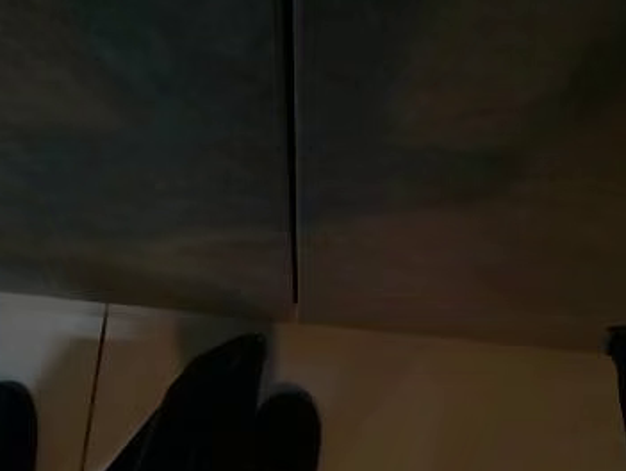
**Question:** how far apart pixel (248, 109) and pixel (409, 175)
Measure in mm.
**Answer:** 52 mm or so.

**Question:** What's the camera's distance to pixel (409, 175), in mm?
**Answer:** Somewhere near 196 mm.

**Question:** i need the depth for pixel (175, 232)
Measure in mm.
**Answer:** Roughly 293 mm from the viewpoint.

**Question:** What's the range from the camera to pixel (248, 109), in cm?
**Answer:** Depth: 16.5 cm.

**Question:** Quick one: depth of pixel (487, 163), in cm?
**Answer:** 17.9 cm from the camera.

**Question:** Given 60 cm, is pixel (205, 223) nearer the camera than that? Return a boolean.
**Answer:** True

